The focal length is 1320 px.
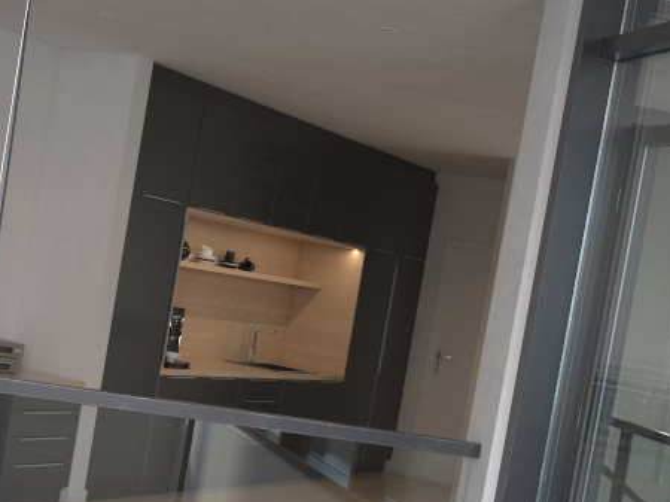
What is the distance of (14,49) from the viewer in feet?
25.3

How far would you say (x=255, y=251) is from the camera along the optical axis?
1037 centimetres

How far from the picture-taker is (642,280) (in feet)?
13.4

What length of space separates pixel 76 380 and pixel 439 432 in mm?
4634

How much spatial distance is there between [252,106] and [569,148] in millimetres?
4800

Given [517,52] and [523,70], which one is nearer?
[517,52]

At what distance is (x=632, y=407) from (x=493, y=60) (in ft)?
8.44

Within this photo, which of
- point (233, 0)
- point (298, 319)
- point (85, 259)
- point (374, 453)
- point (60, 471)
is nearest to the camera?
point (60, 471)

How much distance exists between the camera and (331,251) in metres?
10.9

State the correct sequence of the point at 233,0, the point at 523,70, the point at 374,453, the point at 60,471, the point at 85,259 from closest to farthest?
1. the point at 60,471
2. the point at 374,453
3. the point at 233,0
4. the point at 523,70
5. the point at 85,259

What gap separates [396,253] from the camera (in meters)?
11.3

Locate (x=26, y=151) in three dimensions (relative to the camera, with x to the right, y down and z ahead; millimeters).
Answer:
(-1854, -598, 7905)

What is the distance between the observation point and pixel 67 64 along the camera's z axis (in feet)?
26.3

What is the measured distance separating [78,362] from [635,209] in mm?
4401

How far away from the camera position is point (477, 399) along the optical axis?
466 centimetres

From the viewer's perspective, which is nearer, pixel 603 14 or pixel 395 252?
pixel 603 14

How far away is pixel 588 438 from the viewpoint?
4.22 m

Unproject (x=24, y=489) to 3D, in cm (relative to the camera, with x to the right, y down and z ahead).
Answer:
(-99, 76, 412)

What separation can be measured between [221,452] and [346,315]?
6.45 m

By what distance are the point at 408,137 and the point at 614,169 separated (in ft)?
17.4

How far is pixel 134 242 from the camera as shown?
7978 mm

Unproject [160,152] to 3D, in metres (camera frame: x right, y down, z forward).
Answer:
(-1.07, -0.60, 8.10)

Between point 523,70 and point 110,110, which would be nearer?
point 523,70
